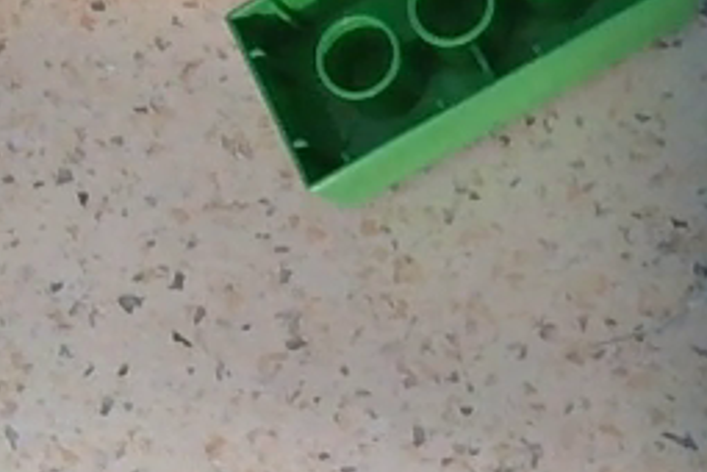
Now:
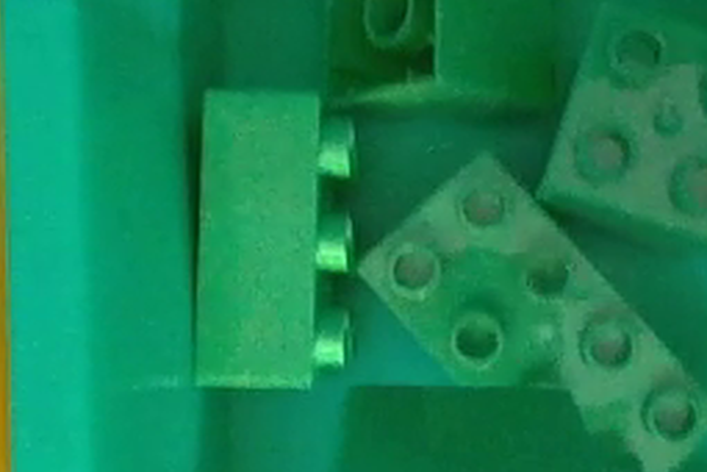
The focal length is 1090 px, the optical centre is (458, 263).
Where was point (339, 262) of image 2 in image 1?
out of view
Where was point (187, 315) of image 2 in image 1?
out of view
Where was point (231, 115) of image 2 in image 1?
out of view
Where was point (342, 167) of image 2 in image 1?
out of view
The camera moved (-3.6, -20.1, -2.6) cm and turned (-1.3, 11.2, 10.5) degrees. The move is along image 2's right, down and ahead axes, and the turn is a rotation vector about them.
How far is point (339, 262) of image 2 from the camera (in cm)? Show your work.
In image 1: out of view, so can't triangulate
Depth ~ 18.2 cm
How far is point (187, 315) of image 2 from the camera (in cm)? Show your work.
In image 1: out of view, so can't triangulate
Depth ~ 17.4 cm
